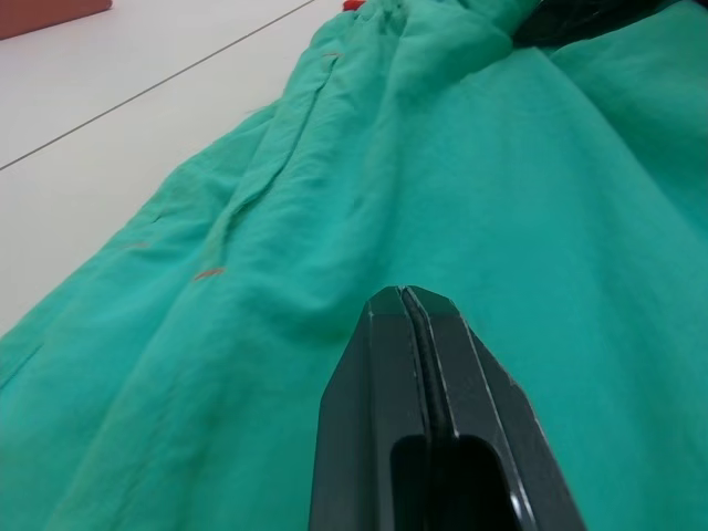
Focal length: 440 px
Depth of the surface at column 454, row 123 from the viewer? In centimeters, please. In camera coordinates, the surface at column 454, row 123 has a depth of 15.3 centimeters.
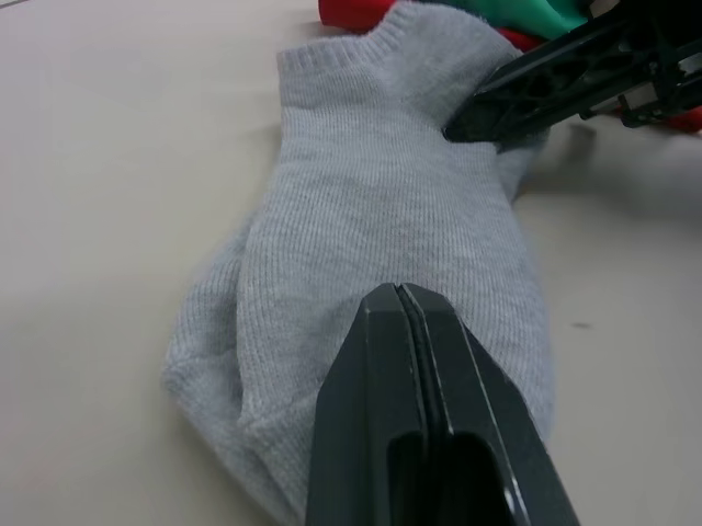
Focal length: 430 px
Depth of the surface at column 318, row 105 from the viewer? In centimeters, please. In camera coordinates, the surface at column 318, row 105 has a depth of 15.5 centimeters.
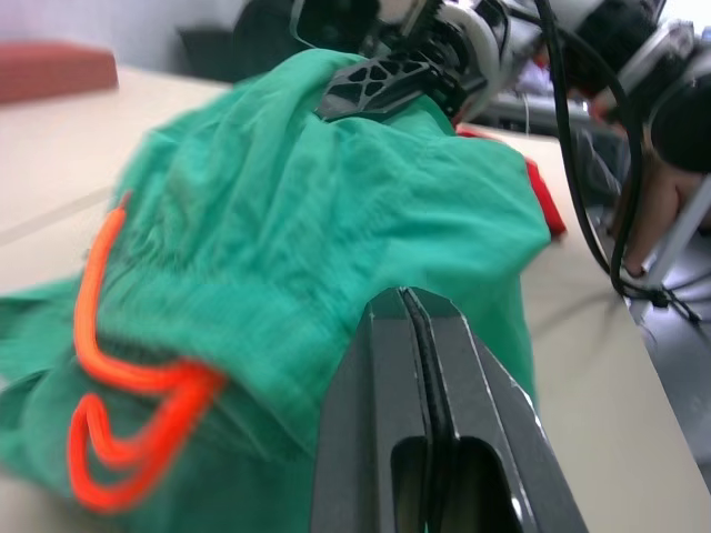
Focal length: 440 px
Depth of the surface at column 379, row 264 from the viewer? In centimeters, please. In camera coordinates, the surface at column 379, row 264 has a depth of 11.3 centimeters.
